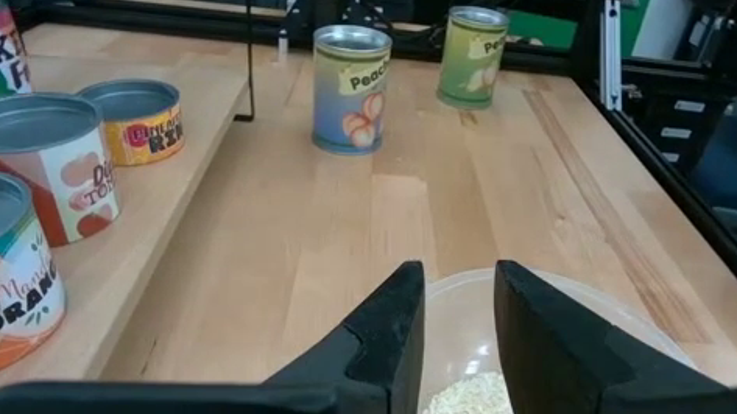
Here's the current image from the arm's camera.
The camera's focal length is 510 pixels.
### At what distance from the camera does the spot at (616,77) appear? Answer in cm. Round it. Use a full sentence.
Relative to the camera, the spot at (616,77) sits at a depth of 62 centimetres.

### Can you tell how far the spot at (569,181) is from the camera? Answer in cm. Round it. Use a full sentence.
The spot at (569,181) is at a depth of 46 centimetres.

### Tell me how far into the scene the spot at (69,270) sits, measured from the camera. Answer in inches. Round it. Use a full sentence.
In camera coordinates, the spot at (69,270) has a depth of 10 inches.

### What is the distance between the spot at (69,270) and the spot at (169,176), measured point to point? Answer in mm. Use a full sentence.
The actual distance between the spot at (69,270) and the spot at (169,176) is close to 90 millimetres.

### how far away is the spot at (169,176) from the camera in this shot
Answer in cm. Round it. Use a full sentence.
The depth of the spot at (169,176) is 33 centimetres.

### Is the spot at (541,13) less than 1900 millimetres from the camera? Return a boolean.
true

